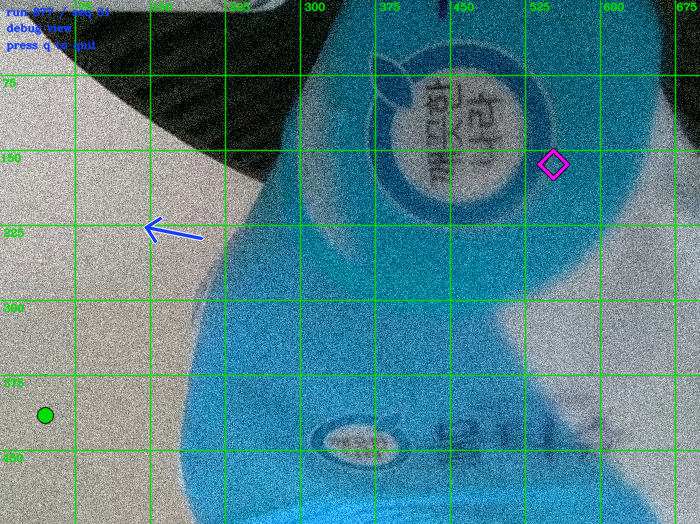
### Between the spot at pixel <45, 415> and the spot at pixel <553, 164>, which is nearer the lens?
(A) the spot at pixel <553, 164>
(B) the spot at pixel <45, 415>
(A) the spot at pixel <553, 164>

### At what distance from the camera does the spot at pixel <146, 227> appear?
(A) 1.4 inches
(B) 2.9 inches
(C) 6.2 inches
(C) 6.2 inches

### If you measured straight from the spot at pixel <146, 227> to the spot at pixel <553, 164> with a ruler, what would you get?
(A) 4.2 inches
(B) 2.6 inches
(A) 4.2 inches

